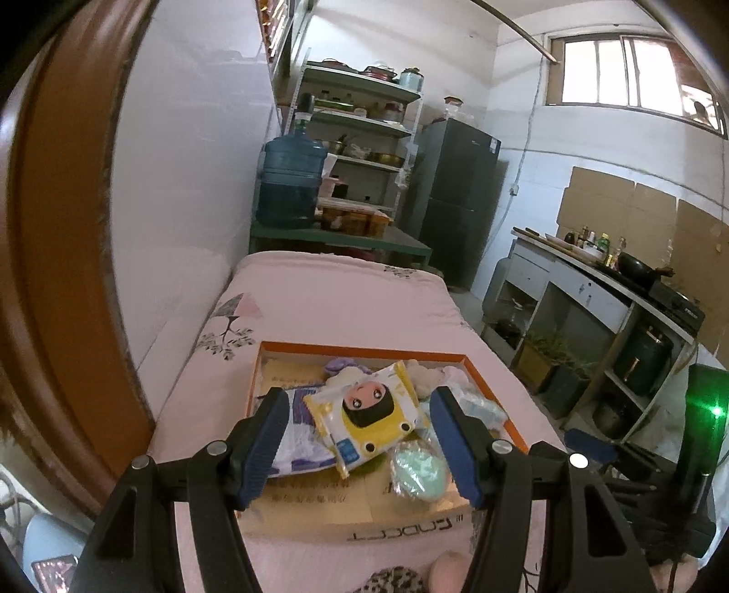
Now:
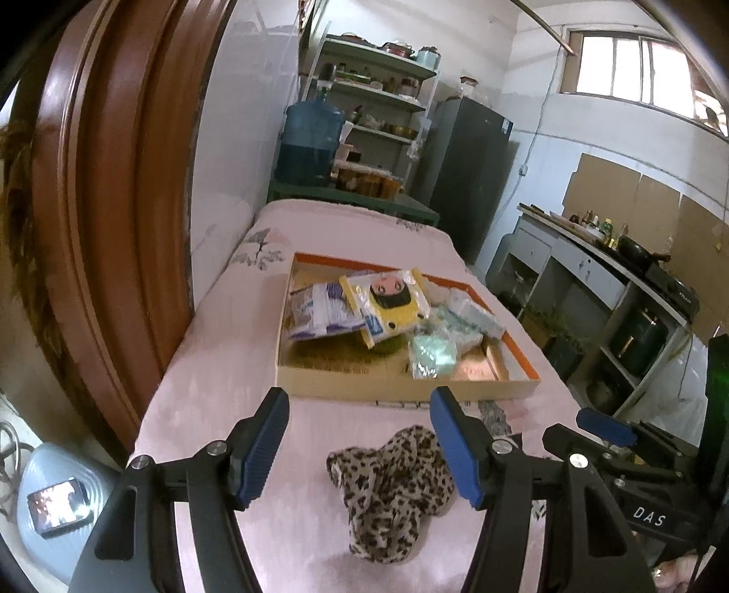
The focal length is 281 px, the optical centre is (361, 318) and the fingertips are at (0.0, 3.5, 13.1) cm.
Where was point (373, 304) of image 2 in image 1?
[347, 424]
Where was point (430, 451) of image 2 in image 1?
[410, 590]
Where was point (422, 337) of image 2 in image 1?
[406, 452]
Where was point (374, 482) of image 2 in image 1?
out of view
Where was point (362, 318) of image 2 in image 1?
[333, 447]
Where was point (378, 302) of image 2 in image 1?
[353, 421]
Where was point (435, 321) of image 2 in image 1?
[424, 424]
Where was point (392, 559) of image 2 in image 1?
out of view
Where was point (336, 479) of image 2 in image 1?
out of view
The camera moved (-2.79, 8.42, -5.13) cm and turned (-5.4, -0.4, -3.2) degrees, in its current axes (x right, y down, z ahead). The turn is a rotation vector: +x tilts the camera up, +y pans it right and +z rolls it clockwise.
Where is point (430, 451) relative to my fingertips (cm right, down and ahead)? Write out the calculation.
Match in image 1: (410, 590)
Lens distortion: too large to triangulate
Estimated depth ~ 19.8 cm
Right of the camera ~ 5.4 cm
Down from the camera ~ 10.4 cm
Offset = (right, down, depth) - fingertips = (5.4, 10.4, 19.8) - (0.0, 3.5, 13.1) = (5.4, 6.9, 6.7) cm
Is that point where the fingertips would close? no
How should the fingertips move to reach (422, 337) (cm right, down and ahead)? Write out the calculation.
Match in image 1: (406, 452)
Lens distortion: too large to triangulate
Estimated depth ~ 28.5 cm
Right of the camera = (x - centre x) * depth / focal length = (422 - 361) * 28.5 / 281 = 6.2 cm
Down from the camera = (y - centre y) * depth / focal length = (337 - 318) * 28.5 / 281 = 1.9 cm
Offset = (right, down, depth) - fingertips = (6.2, 1.9, 28.5) - (0.0, 3.5, 13.1) = (6.2, -1.6, 15.4) cm
Is that point where the fingertips would close? no
